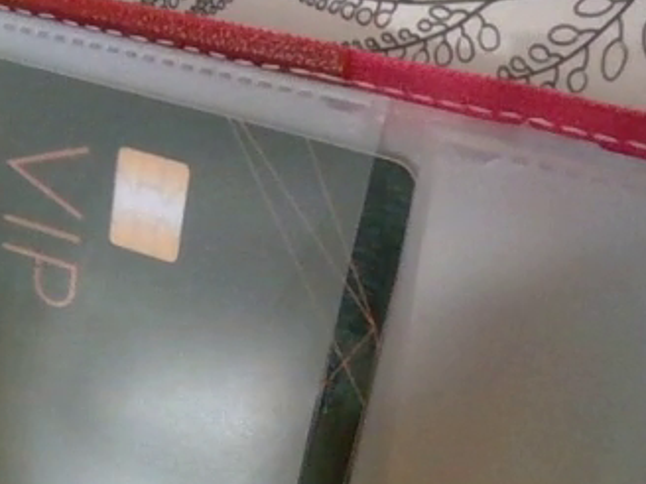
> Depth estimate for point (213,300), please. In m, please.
Estimated at 0.088 meters.
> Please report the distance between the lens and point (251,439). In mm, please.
Approximately 90 millimeters.
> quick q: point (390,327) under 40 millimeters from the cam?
no
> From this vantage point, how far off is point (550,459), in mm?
The camera is 80 millimeters from point (550,459).
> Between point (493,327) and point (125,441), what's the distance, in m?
0.048 meters
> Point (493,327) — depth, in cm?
Roughly 7.9 centimeters.
